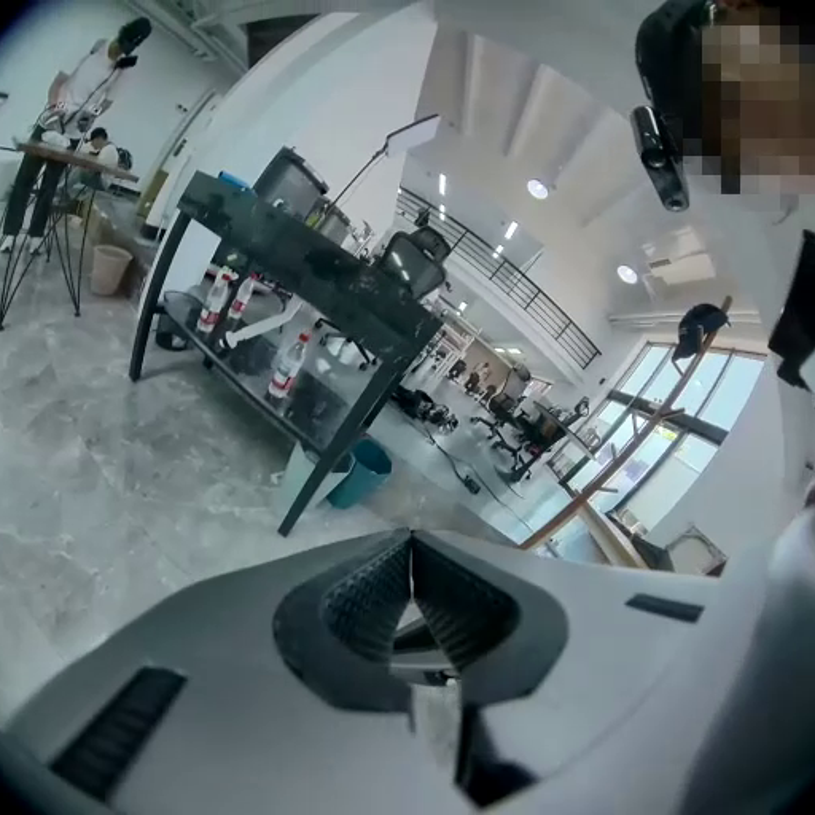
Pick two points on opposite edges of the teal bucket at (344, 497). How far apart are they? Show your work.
Actual size ≈ 34.2 cm
Opposite edges: (330, 502), (383, 449)
Size in the image = √((383 − 330)² + (502 − 449)²) = 75 px
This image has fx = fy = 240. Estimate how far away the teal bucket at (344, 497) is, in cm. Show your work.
Distance = focal length × actual size / size in the image = 240 × 34.2 / 75 = 109.4 cm
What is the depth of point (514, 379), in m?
3.312
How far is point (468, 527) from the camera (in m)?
1.225
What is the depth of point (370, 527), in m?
1.064
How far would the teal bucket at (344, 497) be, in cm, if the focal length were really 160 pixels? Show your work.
Distance = focal length × actual size / size in the image = 160 × 34.2 / 75 = 73.0 cm
